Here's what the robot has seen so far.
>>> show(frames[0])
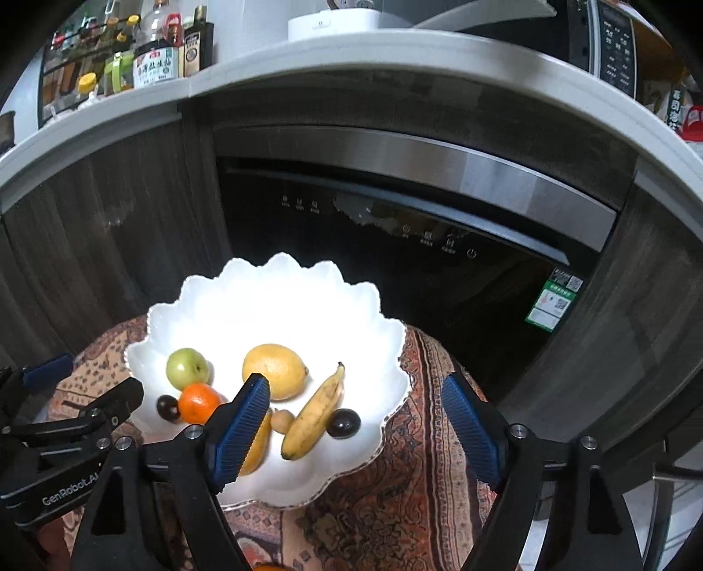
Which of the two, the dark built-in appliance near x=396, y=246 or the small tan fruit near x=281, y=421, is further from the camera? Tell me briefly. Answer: The dark built-in appliance sits farther back.
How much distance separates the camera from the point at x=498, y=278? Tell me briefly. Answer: Looks like 289 millimeters.
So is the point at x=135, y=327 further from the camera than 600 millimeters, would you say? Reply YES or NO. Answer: NO
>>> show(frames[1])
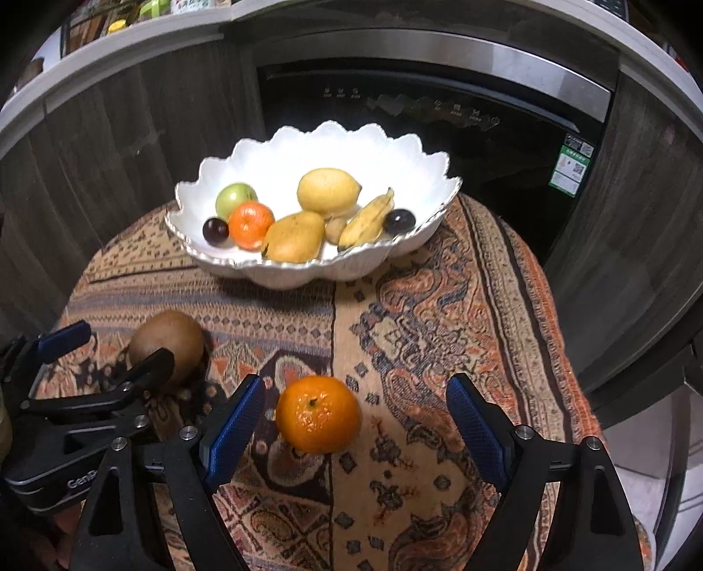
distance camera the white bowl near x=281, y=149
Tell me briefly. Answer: Roughly 314 millimeters.
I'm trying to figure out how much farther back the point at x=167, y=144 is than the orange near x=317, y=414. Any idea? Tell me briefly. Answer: About 210 millimeters further away.
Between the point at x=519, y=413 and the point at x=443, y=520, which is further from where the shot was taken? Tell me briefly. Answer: I'd go with the point at x=519, y=413.
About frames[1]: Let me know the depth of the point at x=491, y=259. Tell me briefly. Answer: Around 248 millimeters.
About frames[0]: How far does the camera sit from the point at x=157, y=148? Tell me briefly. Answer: Its depth is about 314 millimeters.
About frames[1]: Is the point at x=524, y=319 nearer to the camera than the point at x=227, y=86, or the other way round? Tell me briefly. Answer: The nearer one is the point at x=524, y=319.
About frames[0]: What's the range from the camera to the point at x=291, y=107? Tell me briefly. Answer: About 279 millimeters from the camera.
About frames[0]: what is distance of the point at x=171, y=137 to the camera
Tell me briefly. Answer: I'd say 327 millimeters.
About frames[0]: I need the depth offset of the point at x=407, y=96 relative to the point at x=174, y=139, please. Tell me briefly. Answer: Depth difference is -121 millimeters.
